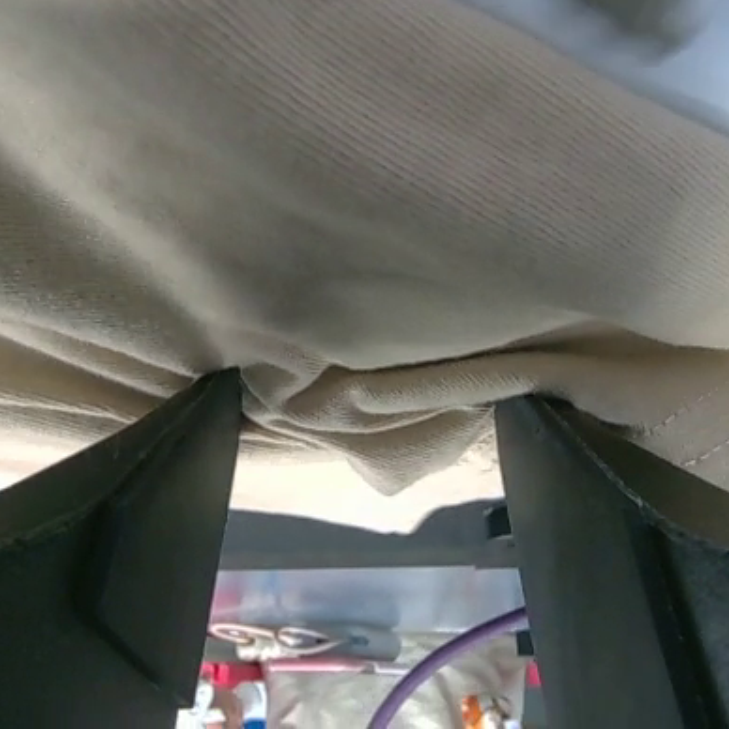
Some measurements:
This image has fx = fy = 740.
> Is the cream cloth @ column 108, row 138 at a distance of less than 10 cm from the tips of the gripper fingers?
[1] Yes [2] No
[1] Yes
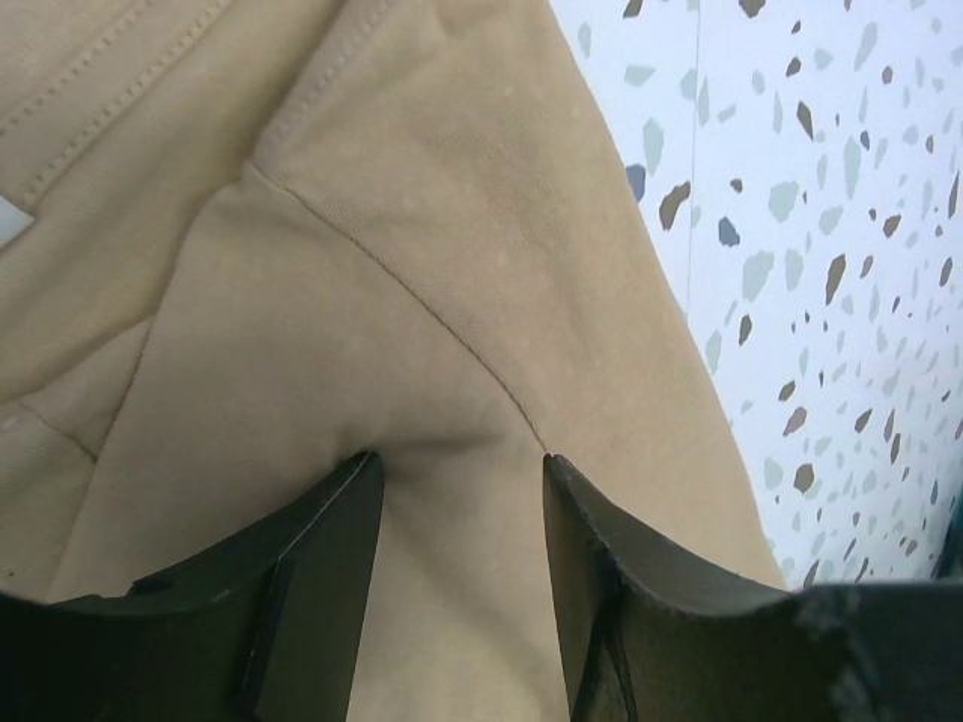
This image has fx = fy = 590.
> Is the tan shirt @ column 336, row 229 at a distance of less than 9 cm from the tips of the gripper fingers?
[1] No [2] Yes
[2] Yes
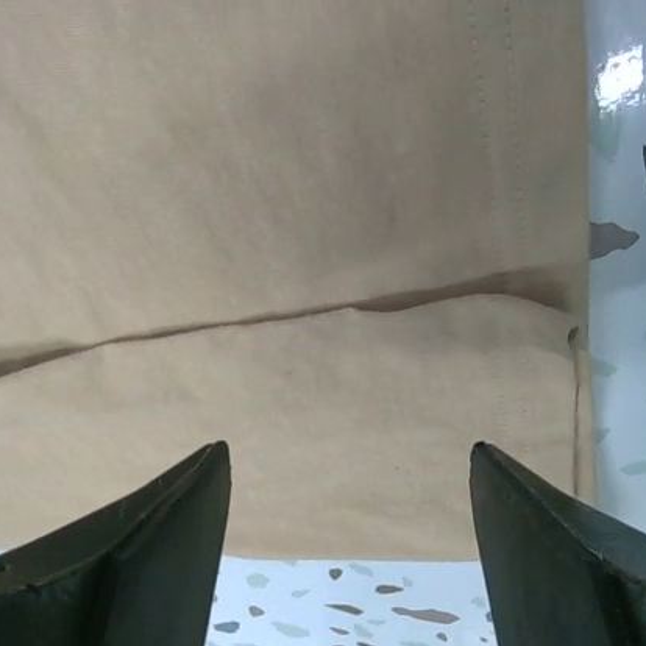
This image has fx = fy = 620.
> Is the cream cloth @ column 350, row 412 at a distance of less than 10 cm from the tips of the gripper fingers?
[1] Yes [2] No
[1] Yes
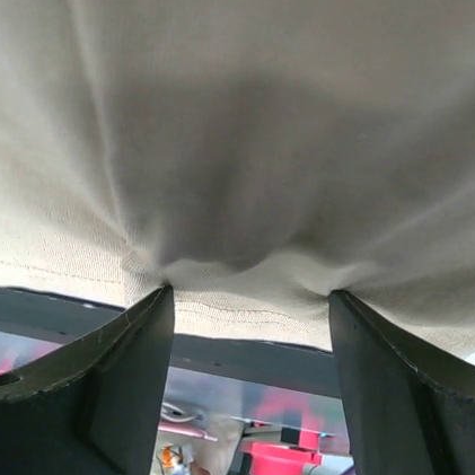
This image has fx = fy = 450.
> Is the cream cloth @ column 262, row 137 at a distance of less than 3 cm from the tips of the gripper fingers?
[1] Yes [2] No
[2] No
